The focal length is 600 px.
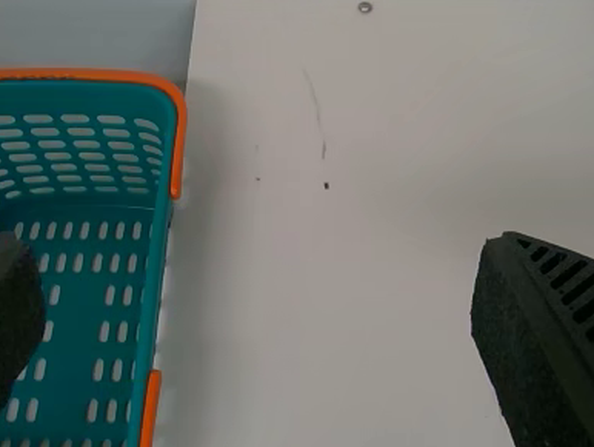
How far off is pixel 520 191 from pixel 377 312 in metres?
0.163

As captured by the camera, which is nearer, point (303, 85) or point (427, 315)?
point (427, 315)

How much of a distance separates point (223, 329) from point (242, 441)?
0.262 feet

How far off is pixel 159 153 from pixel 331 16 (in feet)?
0.703

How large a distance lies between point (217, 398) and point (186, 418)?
25 millimetres

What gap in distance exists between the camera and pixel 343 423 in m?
0.421

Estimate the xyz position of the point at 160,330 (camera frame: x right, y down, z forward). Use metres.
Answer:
(-0.101, 0.079, 0.448)

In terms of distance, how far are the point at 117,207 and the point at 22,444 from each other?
0.804 feet

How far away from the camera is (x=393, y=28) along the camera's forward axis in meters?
0.575

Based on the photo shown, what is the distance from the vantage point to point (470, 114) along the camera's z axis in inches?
21.01

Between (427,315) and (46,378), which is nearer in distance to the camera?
(427,315)

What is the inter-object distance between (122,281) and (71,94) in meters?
0.199

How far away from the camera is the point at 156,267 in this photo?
40.9 cm

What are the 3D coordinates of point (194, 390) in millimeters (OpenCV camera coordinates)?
(-72, 118, 430)

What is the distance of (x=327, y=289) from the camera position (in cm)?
46.3

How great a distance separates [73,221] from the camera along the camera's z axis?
2.099 ft

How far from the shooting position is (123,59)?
0.682m

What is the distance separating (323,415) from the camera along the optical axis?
42.4 centimetres

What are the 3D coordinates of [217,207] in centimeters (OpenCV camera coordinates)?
(-6.5, -1.4, 49.2)

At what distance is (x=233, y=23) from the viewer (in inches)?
22.68

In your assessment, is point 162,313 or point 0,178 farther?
point 0,178
